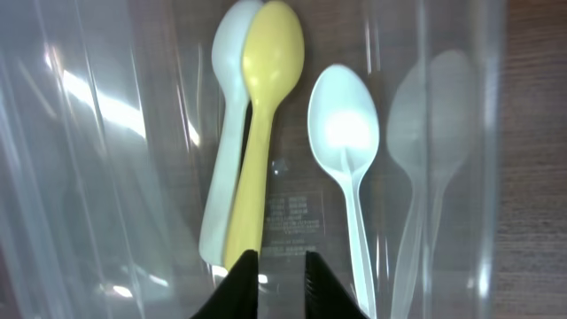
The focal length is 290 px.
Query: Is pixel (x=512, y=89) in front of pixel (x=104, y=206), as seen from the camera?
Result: Yes.
